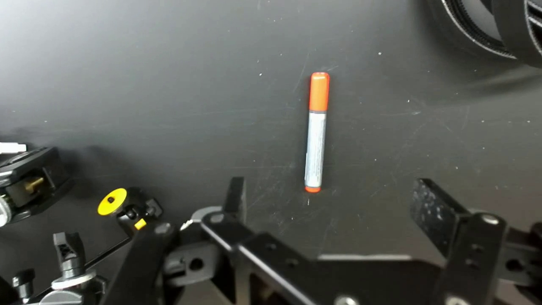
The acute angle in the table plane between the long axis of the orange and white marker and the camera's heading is 0°.
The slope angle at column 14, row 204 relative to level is 83°.
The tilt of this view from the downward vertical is 21°.
